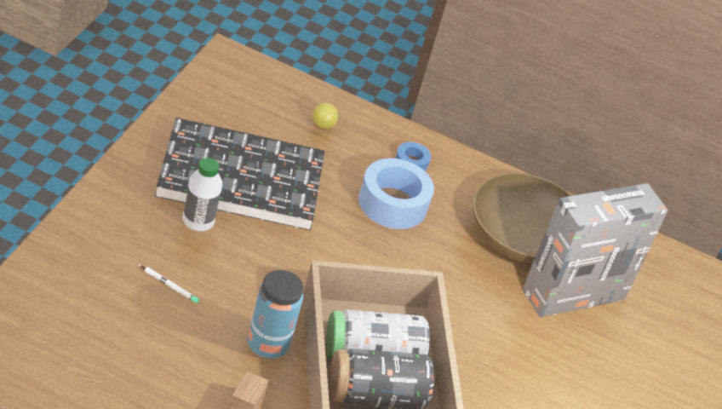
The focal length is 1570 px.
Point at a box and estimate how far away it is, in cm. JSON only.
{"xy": [593, 249], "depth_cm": 235.7}
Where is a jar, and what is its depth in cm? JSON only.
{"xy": [376, 332], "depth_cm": 223.9}
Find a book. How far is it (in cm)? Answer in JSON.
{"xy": [245, 172], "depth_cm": 249.7}
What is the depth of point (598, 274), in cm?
241.5
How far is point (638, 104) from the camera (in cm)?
344.2
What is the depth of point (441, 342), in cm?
228.4
